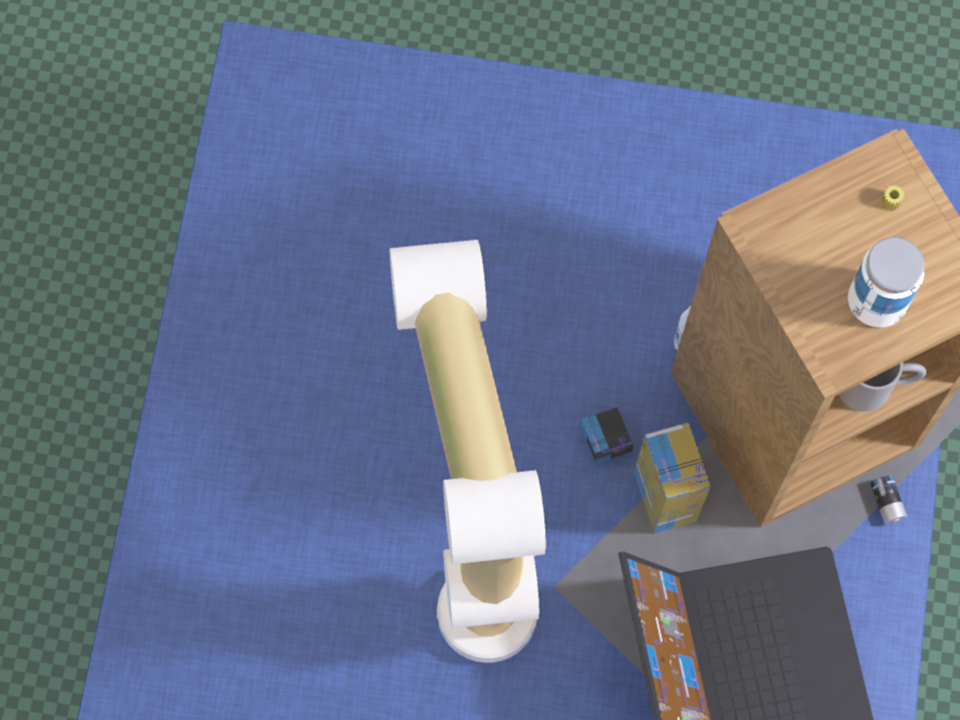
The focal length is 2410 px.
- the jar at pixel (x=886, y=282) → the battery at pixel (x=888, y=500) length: 0.66 meters.
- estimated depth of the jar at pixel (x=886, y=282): 2.75 meters.
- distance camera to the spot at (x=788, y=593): 3.31 meters.
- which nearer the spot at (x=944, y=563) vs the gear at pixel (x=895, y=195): The gear at pixel (x=895, y=195).
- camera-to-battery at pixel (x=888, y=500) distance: 3.34 meters.
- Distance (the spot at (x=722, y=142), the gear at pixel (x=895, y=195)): 0.67 meters.
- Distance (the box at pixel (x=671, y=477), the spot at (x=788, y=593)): 0.26 meters.
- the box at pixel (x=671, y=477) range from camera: 3.19 meters.
